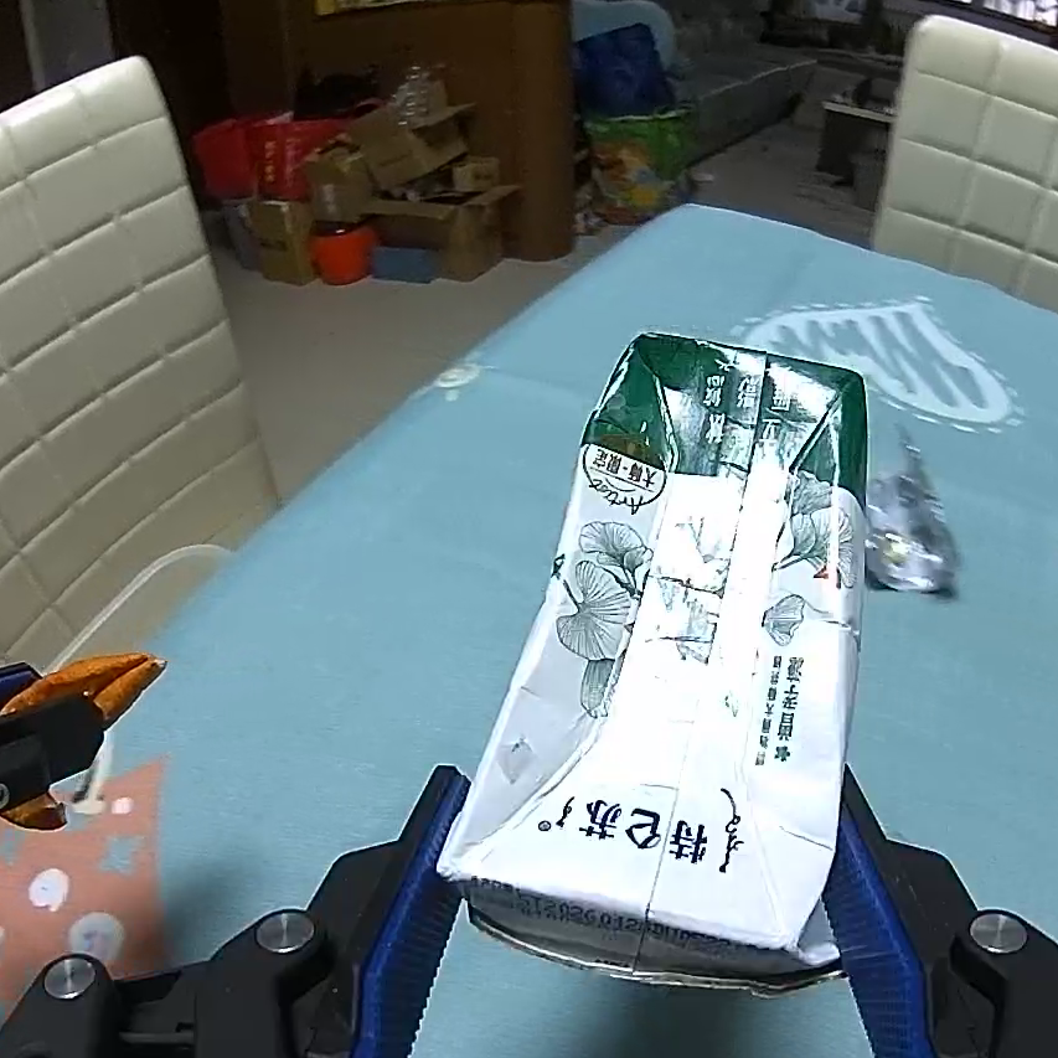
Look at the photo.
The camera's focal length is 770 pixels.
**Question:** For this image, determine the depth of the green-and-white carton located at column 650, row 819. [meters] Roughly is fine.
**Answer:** 0.10 meters

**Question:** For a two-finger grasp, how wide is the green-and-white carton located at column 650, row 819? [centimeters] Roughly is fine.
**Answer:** 5 centimeters

